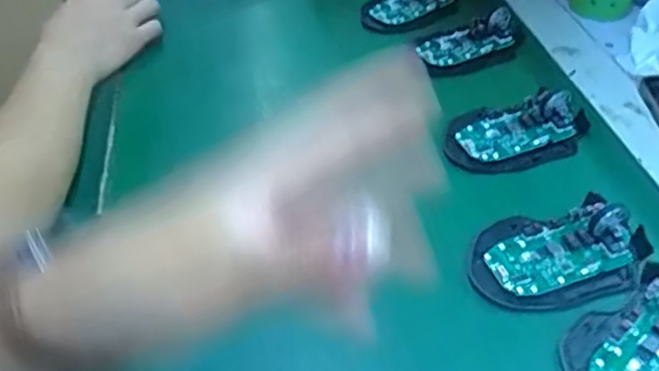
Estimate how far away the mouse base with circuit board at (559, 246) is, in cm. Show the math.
Edges: (471, 284), (644, 229)
True size ≈ 11.7 cm
Apparent size = √((644 − 471)² + (284 − 229)²) = 182 px
Focal length ≈ 620 px
Depth = focal length × true size / apparent size = 620 × 11.7 / 182 = 39.9 cm
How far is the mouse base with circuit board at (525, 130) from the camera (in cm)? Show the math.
Edges: (446, 157), (584, 111)
True size ≈ 11.6 cm
Apparent size = √((584 − 446)² + (157 − 111)²) = 145 px
Depth = focal length × true size / apparent size = 620 × 11.6 / 145 = 49.6 cm
